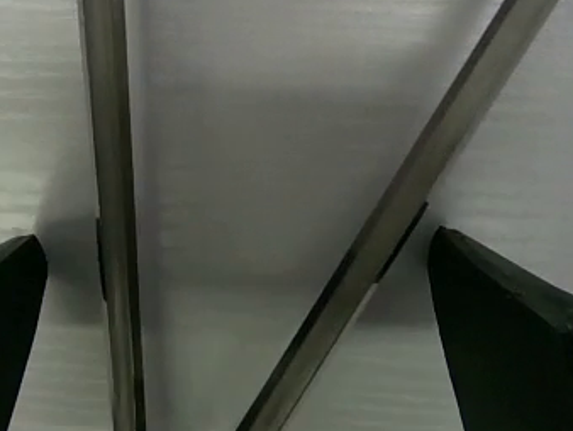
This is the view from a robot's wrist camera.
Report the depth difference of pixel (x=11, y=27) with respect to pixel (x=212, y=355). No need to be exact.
-29 millimeters

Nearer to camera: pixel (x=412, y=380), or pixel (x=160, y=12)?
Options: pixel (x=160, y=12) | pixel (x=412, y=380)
pixel (x=160, y=12)

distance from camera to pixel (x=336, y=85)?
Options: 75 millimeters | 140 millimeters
140 millimeters

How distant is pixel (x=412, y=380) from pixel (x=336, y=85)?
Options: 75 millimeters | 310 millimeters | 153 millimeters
75 millimeters

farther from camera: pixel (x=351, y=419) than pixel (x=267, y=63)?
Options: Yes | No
Yes

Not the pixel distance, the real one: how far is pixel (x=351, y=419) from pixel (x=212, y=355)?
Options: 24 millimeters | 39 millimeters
39 millimeters

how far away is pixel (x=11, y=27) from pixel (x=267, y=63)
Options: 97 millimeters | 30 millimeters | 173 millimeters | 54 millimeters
54 millimeters

